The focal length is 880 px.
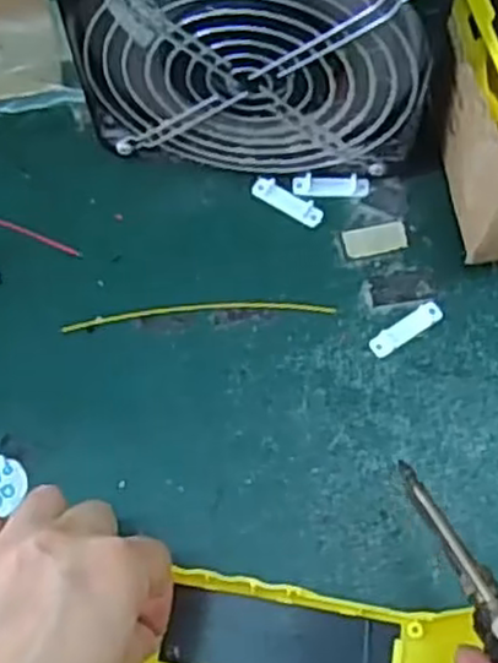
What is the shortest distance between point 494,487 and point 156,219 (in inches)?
7.91

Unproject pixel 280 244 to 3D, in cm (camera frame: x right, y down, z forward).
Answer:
(1.5, -4.2, 42.7)

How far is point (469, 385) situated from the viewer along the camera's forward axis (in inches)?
15.77

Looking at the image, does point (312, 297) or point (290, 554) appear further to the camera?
point (312, 297)

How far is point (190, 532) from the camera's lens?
1.241ft

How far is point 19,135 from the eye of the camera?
17.89 inches

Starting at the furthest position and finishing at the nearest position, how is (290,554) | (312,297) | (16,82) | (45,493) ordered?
(16,82) > (312,297) > (290,554) > (45,493)

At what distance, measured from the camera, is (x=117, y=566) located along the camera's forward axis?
29.1 cm

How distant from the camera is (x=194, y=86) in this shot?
0.377 metres

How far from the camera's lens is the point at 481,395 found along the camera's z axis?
1.308ft

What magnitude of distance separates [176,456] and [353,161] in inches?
6.33

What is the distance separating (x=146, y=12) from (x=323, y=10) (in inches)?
2.69

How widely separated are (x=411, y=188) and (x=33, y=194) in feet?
0.617

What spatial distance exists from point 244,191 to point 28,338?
0.127 m

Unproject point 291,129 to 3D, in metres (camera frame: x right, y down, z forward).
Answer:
(0.019, -0.091, 0.398)

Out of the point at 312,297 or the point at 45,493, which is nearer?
the point at 45,493

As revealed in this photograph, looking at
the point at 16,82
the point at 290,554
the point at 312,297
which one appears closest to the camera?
the point at 290,554

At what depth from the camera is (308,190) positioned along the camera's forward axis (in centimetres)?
43.6

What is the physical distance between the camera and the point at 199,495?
0.383m

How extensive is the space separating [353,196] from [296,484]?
0.478ft

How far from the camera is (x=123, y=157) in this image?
440mm

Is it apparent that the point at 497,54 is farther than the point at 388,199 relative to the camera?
No

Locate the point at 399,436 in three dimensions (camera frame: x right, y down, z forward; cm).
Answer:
(6.6, 4.7, 39.2)
